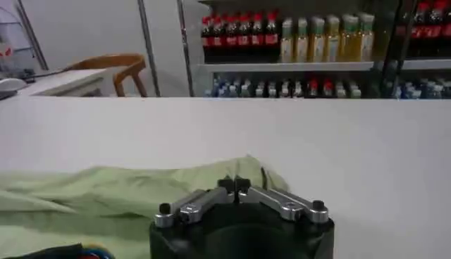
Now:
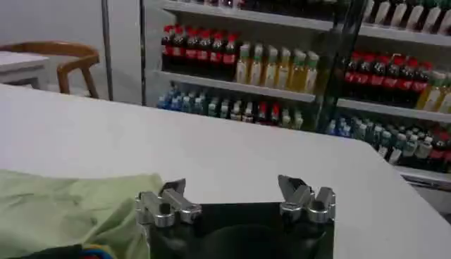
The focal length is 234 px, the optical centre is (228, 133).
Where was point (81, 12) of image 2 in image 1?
[124, 23]
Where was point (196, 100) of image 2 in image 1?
[242, 87]
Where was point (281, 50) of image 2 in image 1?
[328, 18]
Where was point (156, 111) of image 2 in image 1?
[214, 101]
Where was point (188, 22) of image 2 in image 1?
[224, 10]
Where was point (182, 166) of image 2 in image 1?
[255, 150]
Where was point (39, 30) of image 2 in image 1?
[92, 47]
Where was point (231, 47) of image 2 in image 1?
[272, 26]
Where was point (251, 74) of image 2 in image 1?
[297, 51]
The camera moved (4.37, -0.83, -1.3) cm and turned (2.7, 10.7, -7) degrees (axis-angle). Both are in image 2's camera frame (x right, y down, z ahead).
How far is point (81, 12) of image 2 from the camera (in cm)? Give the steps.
Match in image 1: (124, 23)
Lens distortion: small
Corrected for the turn = (124, 23) rotated by (-2.7, -10.7, 7) degrees = (85, 10)
Parallax in x = 85 - 81 = 4 px, too small to triangulate
Estimated depth ≈ 180.9 cm
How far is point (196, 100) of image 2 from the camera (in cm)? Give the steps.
Match in image 1: (242, 87)
Lens distortion: small
Corrected for the turn = (242, 87) rotated by (-2.7, -10.7, 7) degrees = (203, 98)
Parallax in x = 203 - 196 = 7 px, too small to triangulate
Estimated depth ≈ 135.6 cm
